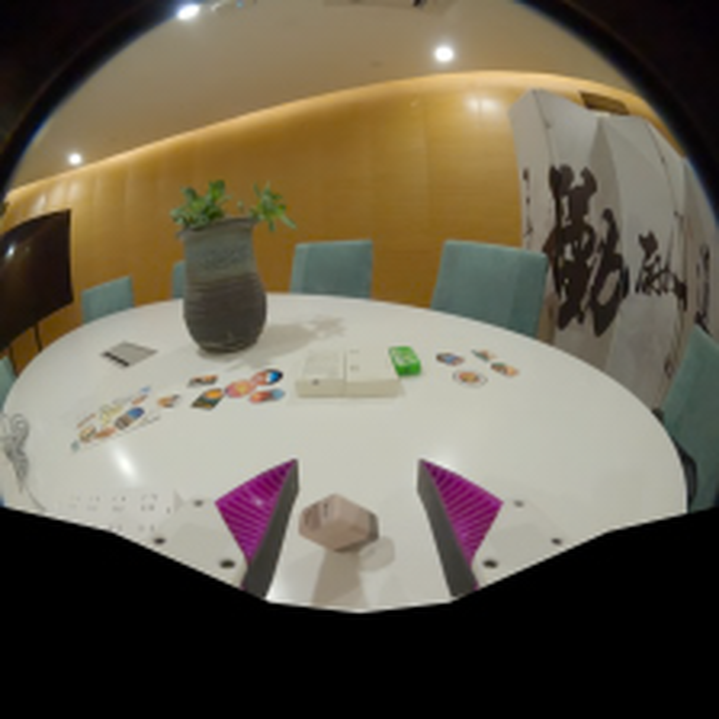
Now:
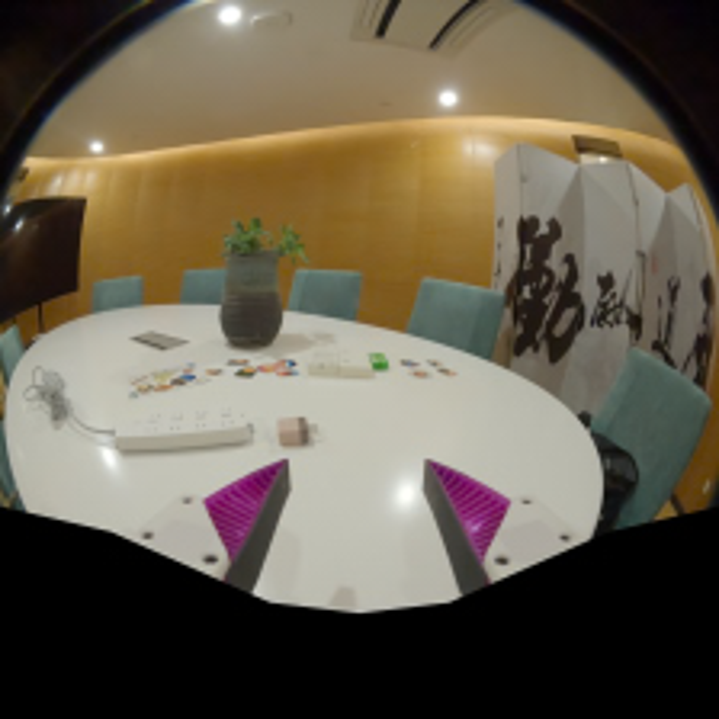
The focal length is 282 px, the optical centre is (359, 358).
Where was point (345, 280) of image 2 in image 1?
[353, 251]
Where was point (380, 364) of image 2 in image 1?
[408, 367]
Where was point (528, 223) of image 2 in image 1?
[560, 172]
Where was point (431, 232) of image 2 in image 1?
[445, 193]
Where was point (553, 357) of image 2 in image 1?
[598, 329]
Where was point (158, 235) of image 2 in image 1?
[151, 232]
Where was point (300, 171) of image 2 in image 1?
[293, 144]
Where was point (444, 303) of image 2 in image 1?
[475, 269]
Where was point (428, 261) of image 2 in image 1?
[445, 225]
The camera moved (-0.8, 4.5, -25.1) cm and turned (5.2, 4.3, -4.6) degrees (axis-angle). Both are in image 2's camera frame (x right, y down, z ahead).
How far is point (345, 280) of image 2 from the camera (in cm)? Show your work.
Same point in image 1: (353, 251)
Lens distortion: small
Without the rotation = (353, 251) rotated by (-5.2, -4.3, 4.6) degrees = (340, 278)
Parallax in x = 340 − 345 = -5 px, too small to triangulate
Estimated depth ≈ 165.0 cm
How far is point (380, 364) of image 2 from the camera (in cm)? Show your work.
Same point in image 1: (408, 367)
Lens distortion: small
Without the rotation = (408, 367) rotated by (-5.2, -4.3, 4.6) degrees = (385, 396)
Parallax in y = 396 − 364 = 32 px
Pixels from centre = 396 − 358 = 38 px
Depth = (focal length × move down − pixels from centre × move ahead) ÷ parallax = (282 × 4.5 − 38 × (-25.1)) ÷ 32 = (1269 − (-953.8)) ÷ 32 = 2222.8 ÷ 32 = 69.5 cm
